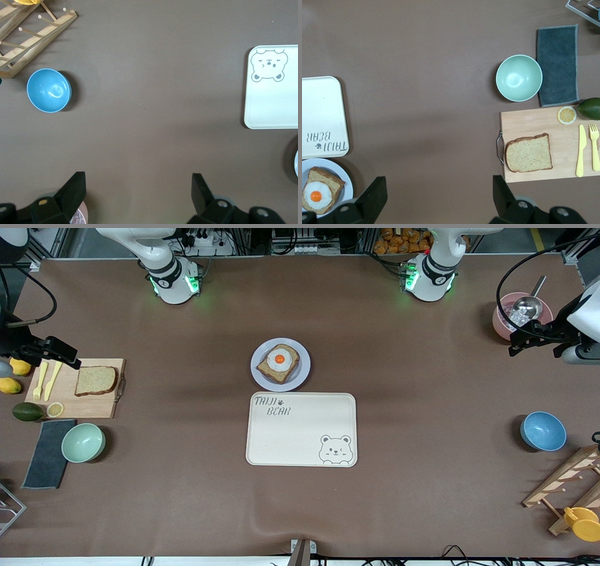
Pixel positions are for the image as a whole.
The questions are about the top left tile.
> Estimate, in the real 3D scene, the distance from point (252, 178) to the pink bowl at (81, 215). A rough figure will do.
About 60 centimeters.
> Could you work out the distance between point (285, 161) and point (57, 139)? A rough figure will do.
About 80 centimeters.
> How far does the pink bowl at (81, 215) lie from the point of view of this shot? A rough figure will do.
About 59 centimeters.
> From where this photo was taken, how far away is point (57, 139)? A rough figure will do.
About 63 centimeters.
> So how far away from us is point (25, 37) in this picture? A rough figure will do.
About 58 centimeters.
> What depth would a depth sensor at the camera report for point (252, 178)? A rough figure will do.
About 64 centimeters.
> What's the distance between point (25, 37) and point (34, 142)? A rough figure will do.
About 35 centimeters.
